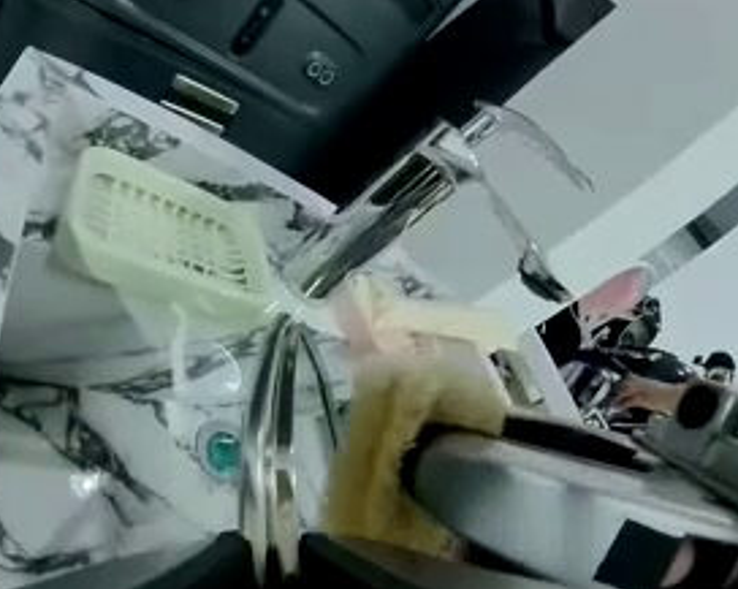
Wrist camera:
The z-distance from the camera to the sponge @ [383, 446] is 0.113 m.
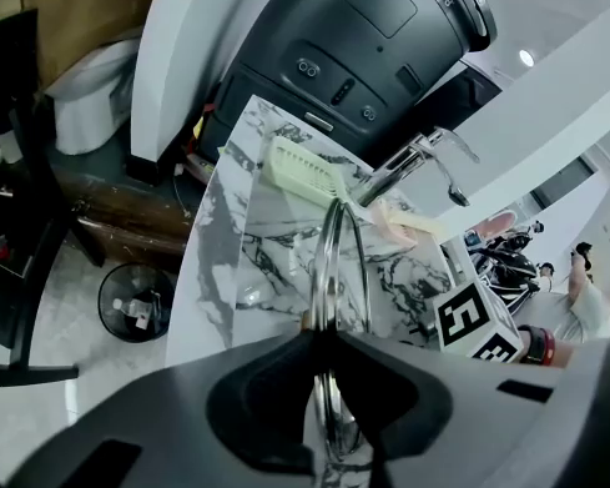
The z-distance from the camera to the point at [283, 257] is 0.335 m.
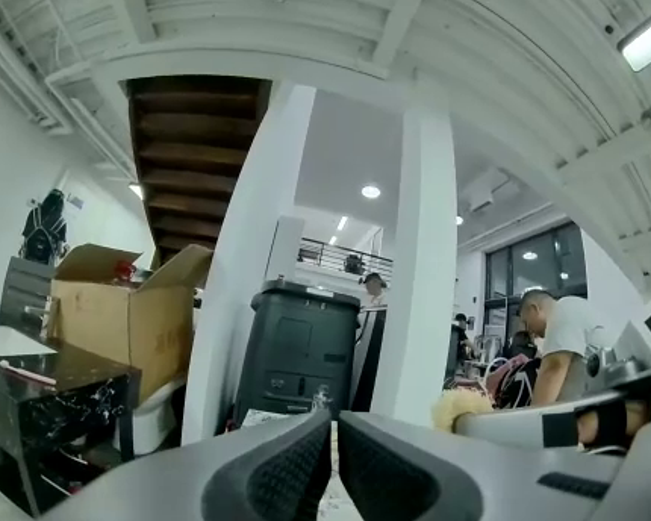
The z-distance from the camera to the cardboard box @ [124, 312] is 0.641 m.
